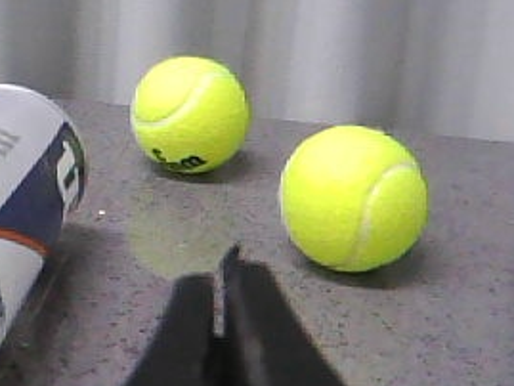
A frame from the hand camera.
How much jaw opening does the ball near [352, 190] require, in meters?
around 0.065 meters
